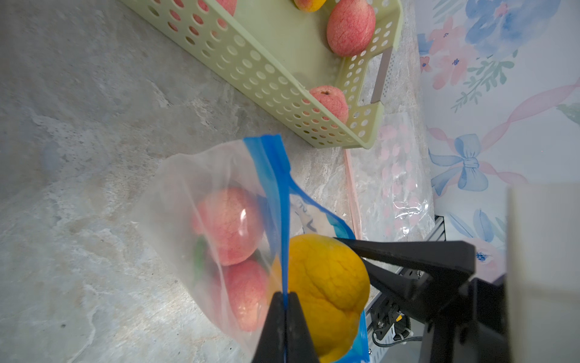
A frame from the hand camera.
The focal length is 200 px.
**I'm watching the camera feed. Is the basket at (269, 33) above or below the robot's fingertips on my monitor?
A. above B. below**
A

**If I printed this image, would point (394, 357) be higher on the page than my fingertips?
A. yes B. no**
B

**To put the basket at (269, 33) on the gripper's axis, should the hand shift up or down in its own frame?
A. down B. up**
B

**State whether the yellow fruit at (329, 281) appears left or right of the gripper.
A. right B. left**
A

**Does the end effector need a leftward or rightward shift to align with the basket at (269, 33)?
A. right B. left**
B

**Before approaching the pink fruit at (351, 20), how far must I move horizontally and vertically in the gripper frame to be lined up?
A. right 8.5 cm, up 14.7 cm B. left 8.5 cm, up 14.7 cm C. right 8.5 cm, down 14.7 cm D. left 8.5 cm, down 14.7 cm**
A

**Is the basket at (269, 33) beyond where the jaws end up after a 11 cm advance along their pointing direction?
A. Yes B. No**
A

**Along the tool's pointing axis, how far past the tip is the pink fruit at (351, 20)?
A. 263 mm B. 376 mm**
A

